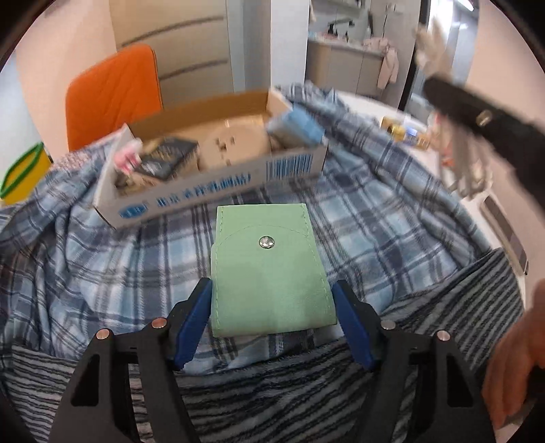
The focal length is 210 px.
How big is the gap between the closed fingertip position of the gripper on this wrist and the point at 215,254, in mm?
40

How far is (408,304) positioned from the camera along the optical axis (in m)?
0.118

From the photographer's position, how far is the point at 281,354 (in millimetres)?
115

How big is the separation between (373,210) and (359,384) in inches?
6.46

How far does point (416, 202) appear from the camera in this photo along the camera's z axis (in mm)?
189

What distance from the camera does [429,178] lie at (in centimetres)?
18.6

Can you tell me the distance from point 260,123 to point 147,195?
0.166 meters

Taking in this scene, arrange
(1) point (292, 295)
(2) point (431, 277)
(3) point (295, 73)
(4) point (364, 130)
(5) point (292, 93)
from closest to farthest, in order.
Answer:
(1) point (292, 295), (2) point (431, 277), (4) point (364, 130), (5) point (292, 93), (3) point (295, 73)

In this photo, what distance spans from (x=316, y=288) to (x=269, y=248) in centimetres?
3.9

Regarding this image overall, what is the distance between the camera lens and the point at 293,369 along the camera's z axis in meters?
0.108

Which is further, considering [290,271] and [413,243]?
[413,243]

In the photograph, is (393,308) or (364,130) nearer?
(393,308)

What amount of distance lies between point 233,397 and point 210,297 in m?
0.061

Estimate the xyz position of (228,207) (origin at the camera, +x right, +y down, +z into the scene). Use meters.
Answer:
(-0.033, -0.015, 0.160)

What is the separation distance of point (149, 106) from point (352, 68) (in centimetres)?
140.6

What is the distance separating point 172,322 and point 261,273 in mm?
62

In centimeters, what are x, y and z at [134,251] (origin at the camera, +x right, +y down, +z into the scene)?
(-12.4, 2.2, 16.0)

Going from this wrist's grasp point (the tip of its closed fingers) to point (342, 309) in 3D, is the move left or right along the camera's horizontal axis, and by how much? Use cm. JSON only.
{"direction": "right", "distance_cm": 3.6}

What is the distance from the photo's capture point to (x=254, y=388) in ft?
0.320

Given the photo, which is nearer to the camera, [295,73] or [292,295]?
[292,295]

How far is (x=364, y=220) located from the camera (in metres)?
0.189

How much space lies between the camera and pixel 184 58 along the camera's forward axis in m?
0.661

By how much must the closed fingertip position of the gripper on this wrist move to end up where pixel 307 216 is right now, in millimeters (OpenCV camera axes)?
(27, -42, 22)

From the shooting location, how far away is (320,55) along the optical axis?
0.975 m

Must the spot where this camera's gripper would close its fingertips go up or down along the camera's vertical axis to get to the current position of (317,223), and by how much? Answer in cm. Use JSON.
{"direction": "up", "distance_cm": 3.9}

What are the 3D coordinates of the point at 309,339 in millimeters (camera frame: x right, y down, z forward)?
(25, 73, 122)

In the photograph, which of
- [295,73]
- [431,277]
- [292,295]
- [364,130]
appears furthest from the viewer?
[295,73]
